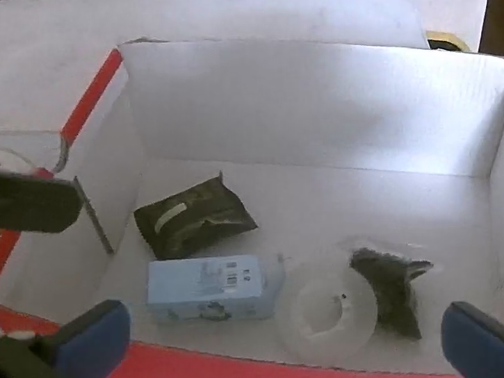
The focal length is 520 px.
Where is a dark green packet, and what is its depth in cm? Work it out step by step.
Position in the image: (192, 216)
Endpoints: (144, 241), (239, 199)
Size in the image = sqrt((239 - 144)^2 + (241 - 199)^2) = 104 px
True size: about 7.3 cm
Distance from the camera = focal length * true size / size in the image = 520 * 7.3 / 104 = 36.5 cm
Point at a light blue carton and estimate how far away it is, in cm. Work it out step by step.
Position in the image: (206, 289)
Endpoints: (146, 289), (281, 286)
Size in the image = sqrt((281 - 146)^2 + (289 - 286)^2) = 135 px
True size: about 8.2 cm
Distance from the camera = focal length * true size / size in the image = 520 * 8.2 / 135 = 31.6 cm
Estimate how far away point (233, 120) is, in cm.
36.7
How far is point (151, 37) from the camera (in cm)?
52.5
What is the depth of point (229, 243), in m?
0.345
